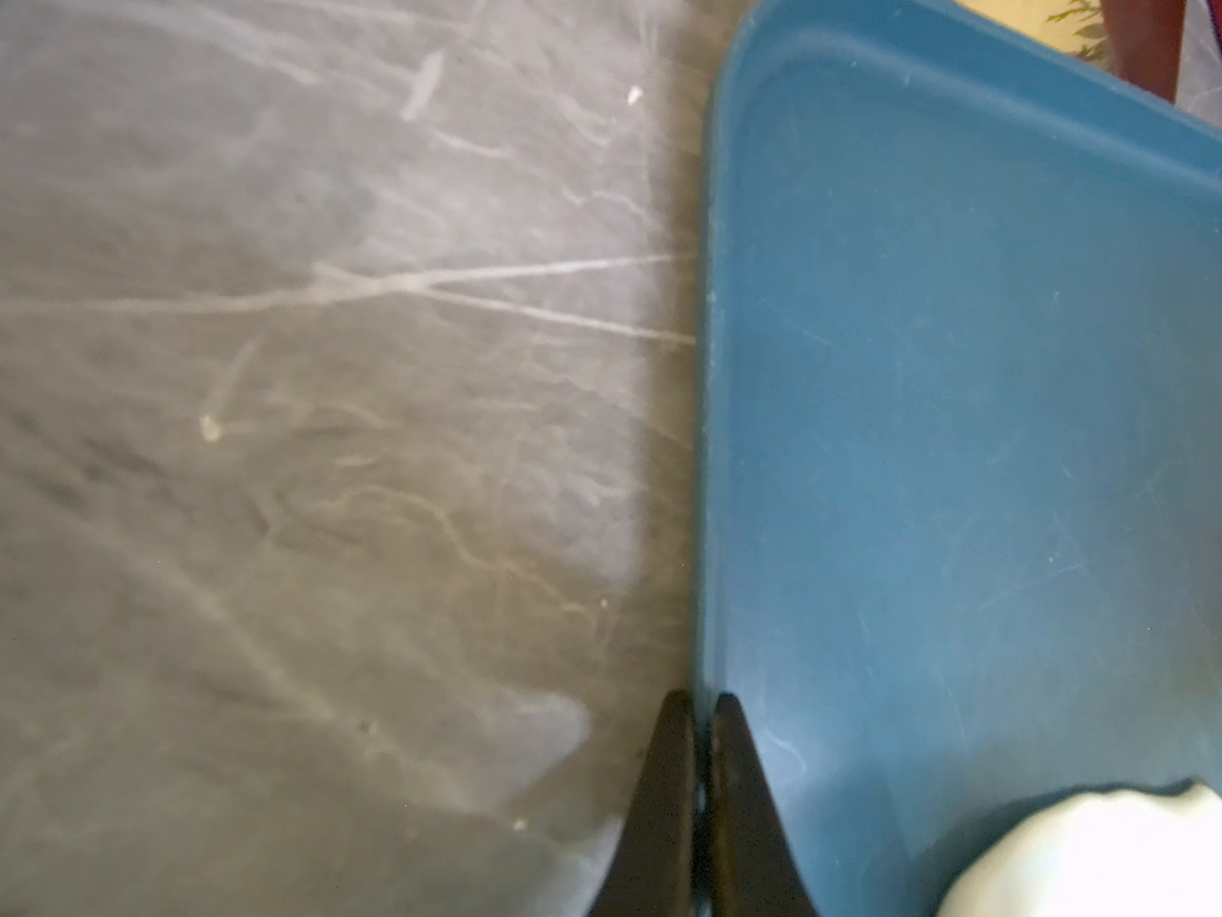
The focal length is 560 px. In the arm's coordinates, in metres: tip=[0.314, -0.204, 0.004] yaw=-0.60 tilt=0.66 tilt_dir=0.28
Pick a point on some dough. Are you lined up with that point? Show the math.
Dough: pixel (1098, 859)
Spot straight below the gripper: (687, 717)
Error right in the image ~ 0.105 m
Error up in the image ~ -0.051 m
Image right, in the arm's axes = (cos(yaw), sin(yaw)) = (cos(-0.60), sin(-0.60)) = (0.825, -0.565)
Image up, in the arm's axes = (-sin(yaw), cos(yaw)) = (0.565, 0.825)
Move = error right * image right + error up * image up = 0.105 * (0.825, -0.565) + (-0.051) * (0.565, 0.825) = (0.058, -0.101) m
Goal = tip + move = (0.314, -0.204) + (0.058, -0.101) = (0.372, -0.305) m
Length of the move = sqrt(0.058**2 + (-0.101)**2) = 0.116 m
Lined up (within 0.02 m)? 0.116 >= 0.02, so no
